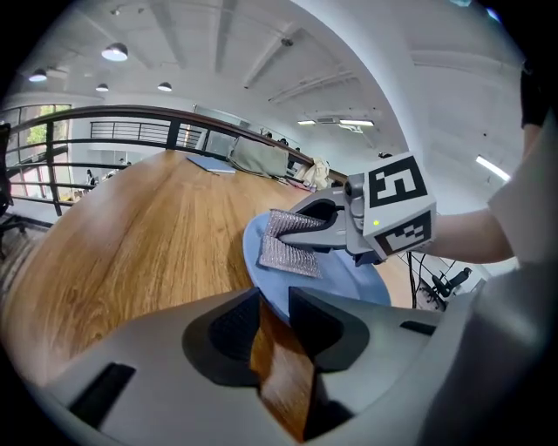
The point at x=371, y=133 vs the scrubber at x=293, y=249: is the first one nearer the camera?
no
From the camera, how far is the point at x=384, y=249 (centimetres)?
10.2
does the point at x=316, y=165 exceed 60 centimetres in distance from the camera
yes
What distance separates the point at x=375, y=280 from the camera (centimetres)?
18.5
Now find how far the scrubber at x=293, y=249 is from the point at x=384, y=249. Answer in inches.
4.5
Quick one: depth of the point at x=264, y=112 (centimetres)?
438.0
